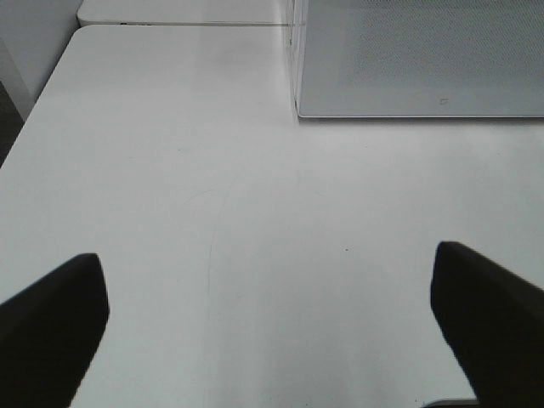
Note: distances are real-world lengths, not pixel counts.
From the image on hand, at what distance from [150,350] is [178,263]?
0.270ft

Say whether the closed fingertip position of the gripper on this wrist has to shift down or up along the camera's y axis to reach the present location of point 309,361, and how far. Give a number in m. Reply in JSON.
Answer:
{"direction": "down", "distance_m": 0.115}

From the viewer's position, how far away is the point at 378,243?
0.42 meters

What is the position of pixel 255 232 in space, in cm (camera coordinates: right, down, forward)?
(-1.5, 4.8, 43.2)

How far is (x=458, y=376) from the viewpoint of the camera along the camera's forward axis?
34.5cm

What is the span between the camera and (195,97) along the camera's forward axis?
1.874ft

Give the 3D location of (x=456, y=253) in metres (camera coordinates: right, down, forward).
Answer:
(0.048, 0.018, 0.109)

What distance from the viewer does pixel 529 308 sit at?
0.272 ft

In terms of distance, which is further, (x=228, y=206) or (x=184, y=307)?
(x=228, y=206)

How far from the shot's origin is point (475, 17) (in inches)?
16.90

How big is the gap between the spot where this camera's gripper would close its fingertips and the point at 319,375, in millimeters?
257

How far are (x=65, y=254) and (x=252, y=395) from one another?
0.739 ft

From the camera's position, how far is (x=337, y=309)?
0.38 meters

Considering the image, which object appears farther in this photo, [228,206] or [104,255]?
[228,206]

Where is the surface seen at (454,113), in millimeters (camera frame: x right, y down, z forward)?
(229, -90, 527)

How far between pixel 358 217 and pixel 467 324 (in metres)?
0.34

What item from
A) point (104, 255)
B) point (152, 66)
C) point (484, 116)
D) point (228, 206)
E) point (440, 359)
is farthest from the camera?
point (152, 66)

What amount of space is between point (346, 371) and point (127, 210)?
0.27 m

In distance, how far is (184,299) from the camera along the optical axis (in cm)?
38.4

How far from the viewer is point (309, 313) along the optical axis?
1.237ft

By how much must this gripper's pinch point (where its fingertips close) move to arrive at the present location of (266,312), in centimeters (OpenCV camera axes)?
(-0.3, 8.2, 25.6)

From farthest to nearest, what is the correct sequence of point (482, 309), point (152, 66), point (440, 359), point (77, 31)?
point (77, 31)
point (152, 66)
point (440, 359)
point (482, 309)

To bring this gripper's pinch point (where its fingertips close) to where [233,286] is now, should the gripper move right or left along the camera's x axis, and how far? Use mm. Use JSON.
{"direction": "left", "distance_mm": 35}

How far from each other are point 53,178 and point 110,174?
62 mm

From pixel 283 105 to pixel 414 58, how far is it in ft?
0.57

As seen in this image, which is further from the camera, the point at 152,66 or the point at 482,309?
the point at 152,66

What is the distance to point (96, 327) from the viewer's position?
0.12 m
